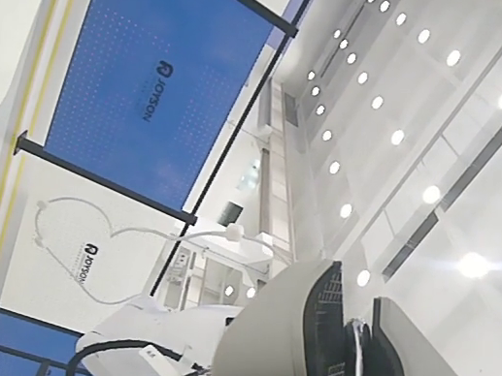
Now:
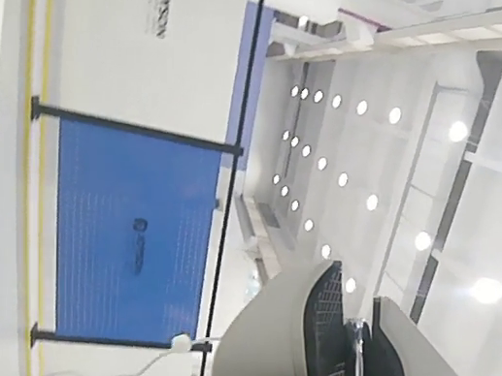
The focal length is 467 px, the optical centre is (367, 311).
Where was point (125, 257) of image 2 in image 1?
[138, 98]
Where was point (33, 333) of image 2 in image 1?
[19, 141]
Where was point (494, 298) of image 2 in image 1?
[477, 275]
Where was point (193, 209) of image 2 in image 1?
[222, 75]
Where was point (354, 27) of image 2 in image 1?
out of view
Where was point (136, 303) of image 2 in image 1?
[133, 150]
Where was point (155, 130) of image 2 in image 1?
out of view
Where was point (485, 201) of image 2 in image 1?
out of view
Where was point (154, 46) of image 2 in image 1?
out of view
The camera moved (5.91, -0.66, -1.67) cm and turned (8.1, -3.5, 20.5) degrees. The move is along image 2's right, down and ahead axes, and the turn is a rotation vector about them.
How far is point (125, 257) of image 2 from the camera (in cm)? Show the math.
Match in image 1: (138, 98)
Lens distortion: too large to triangulate
Depth ≈ 315.9 cm
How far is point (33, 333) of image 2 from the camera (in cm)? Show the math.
Match in image 1: (19, 141)
Lens distortion: too large to triangulate
Depth ≈ 326.2 cm
